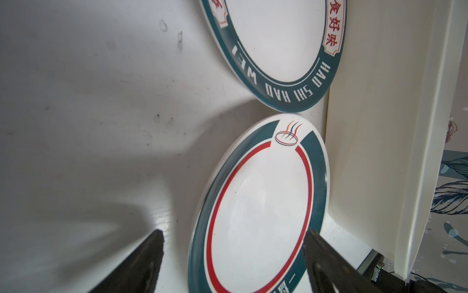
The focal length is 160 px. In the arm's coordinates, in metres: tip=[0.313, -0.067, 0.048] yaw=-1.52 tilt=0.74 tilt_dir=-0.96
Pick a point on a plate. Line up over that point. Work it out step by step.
Plate: at (265, 195)
Going straight down, the gripper lands at: (210, 217)
Error right in the image ~ 0.060 m
Error up in the image ~ -0.002 m
Image right, in the arm's axes = (cos(yaw), sin(yaw)) = (cos(-1.52), sin(-1.52)) = (0.051, -0.999)
Image up, in the arm's axes = (-sin(yaw), cos(yaw)) = (0.999, 0.051)
Move = error right * image right + error up * image up = 0.060 * (0.051, -0.999) + (-0.002) * (0.999, 0.051) = (0.001, -0.060) m
Target = tip + move = (0.313, -0.067) + (0.001, -0.060) = (0.314, -0.127) m
Length of the move = sqrt(0.001**2 + (-0.060)**2) = 0.060 m
Lined up before the move (within 0.02 m)? 0.060 >= 0.02, so no
